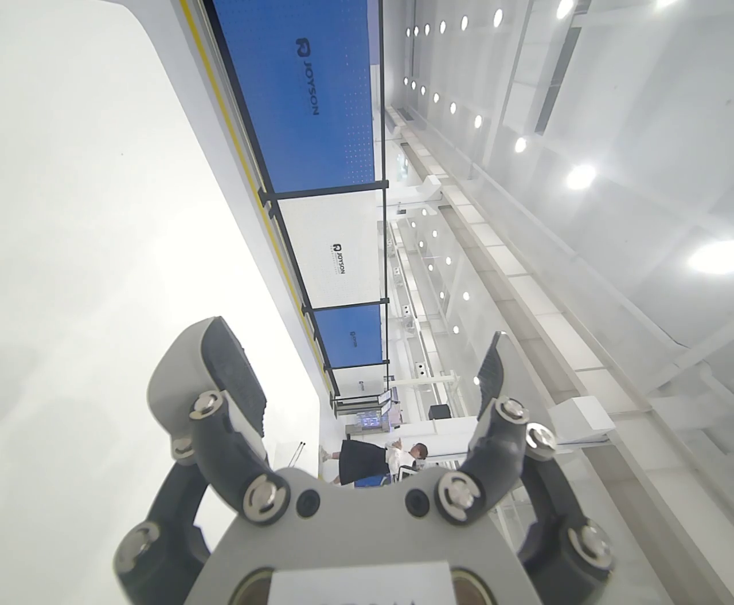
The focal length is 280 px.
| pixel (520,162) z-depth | 358.8 centimeters |
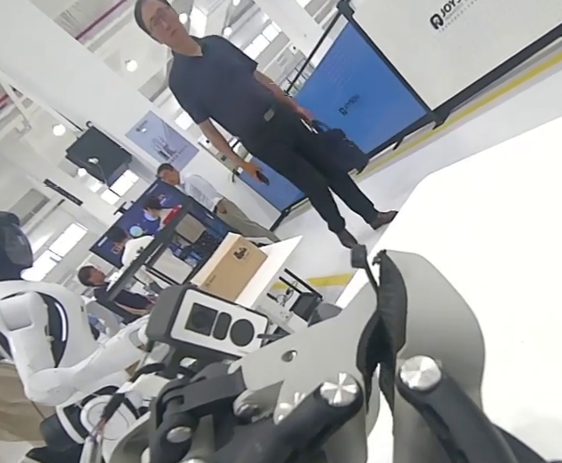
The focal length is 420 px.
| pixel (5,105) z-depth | 543.4 centimeters |
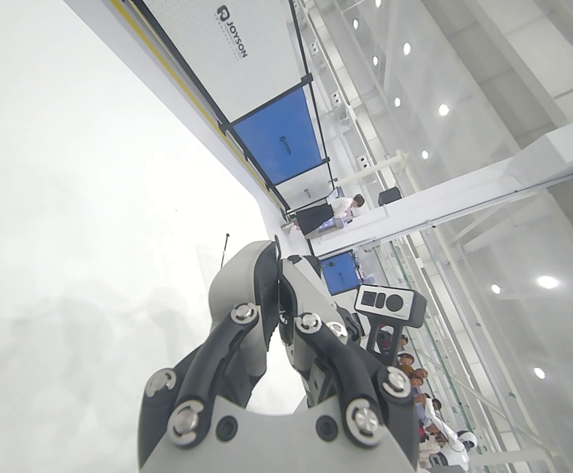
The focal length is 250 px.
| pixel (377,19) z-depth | 375.6 centimeters |
